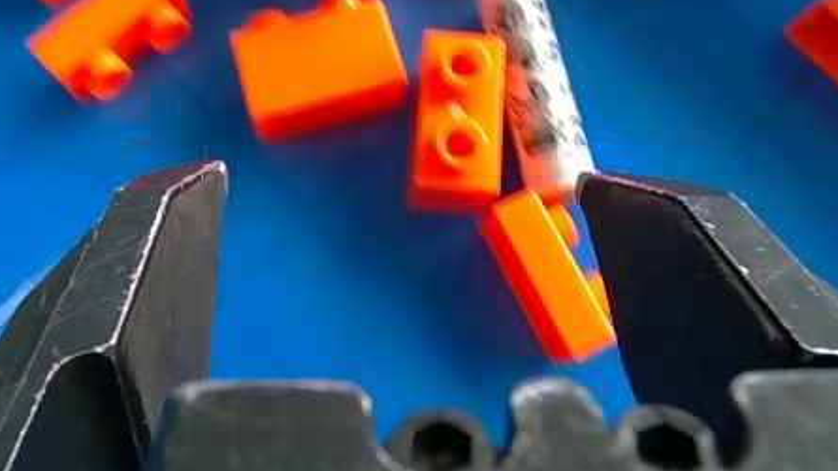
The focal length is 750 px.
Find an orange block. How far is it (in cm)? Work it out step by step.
Location: (454, 115)
Edge pixels: (414, 119), (501, 122)
Size in pixels = √((501 − 414)² + (122 − 119)²) = 87 px
Actual size ≈ 1.6 cm
Depth = focal length × actual size ÷ size in pixels = 750 × 1.6 ÷ 87 = 13.8 cm
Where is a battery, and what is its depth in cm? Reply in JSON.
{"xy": [539, 80], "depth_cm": 14.6}
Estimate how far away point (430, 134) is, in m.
0.137
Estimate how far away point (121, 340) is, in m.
0.063
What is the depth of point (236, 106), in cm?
15.7
